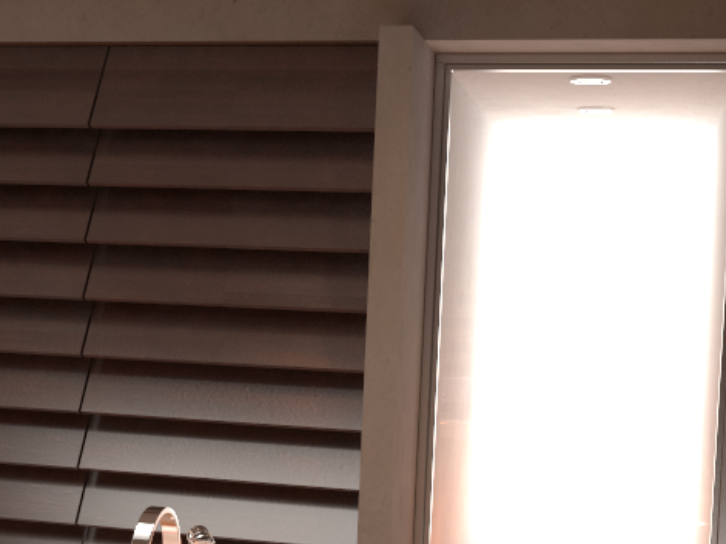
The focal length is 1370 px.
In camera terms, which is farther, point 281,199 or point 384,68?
point 281,199

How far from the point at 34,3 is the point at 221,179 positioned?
0.91 m

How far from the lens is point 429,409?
4.62 meters

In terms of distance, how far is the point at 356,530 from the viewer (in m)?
4.33

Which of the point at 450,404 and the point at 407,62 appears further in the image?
the point at 450,404

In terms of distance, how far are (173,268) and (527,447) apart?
1317 mm

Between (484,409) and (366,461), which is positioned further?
(484,409)

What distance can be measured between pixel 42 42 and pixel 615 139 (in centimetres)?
193

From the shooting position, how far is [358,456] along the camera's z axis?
14.3ft

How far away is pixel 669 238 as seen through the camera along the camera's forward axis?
4494mm

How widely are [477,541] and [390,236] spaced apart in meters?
1.16

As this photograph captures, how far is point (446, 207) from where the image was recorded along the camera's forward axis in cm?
463

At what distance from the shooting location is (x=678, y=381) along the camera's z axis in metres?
4.48

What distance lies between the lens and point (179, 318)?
4496 mm

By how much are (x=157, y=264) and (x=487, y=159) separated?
1148mm

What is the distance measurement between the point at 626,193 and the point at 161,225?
4.97 ft

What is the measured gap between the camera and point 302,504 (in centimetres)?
440

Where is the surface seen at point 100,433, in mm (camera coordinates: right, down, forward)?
(-881, 544, 4531)

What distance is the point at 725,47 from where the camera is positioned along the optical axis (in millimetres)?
4329

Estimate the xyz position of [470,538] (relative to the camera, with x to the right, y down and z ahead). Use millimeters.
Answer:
(363, 899, 4598)

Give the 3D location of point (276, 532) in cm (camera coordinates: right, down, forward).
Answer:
(-28, 84, 436)
